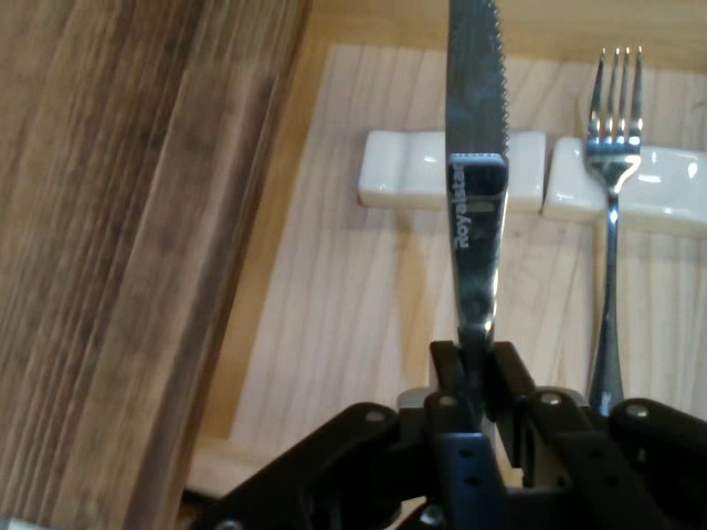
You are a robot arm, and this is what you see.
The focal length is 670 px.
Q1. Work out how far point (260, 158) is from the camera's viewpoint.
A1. about 31.3 centimeters

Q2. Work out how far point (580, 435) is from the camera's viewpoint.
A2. about 11.6 centimeters

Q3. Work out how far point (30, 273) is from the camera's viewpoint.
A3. about 32.3 centimeters

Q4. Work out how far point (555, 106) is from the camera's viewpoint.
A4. about 40.2 centimeters

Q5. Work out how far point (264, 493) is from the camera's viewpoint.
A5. about 10.8 centimeters

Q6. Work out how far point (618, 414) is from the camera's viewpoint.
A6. about 13.5 centimeters

